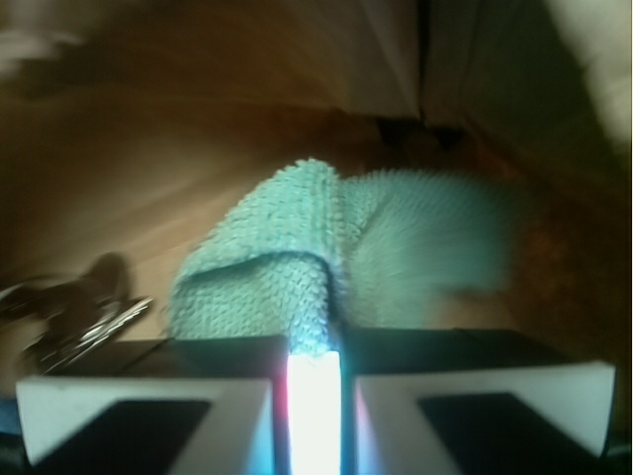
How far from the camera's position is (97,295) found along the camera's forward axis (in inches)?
5.08

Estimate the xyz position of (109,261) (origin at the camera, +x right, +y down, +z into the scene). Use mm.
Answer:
(-80, 8, 133)

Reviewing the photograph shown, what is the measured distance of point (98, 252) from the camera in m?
0.133

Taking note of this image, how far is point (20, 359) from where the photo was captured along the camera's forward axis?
0.119m

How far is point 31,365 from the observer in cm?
11.8

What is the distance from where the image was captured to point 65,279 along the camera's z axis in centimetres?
12.9

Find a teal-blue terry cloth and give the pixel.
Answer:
(297,267)

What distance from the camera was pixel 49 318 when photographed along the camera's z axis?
0.124 metres

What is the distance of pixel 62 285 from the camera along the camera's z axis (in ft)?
0.421

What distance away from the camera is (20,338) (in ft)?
0.397
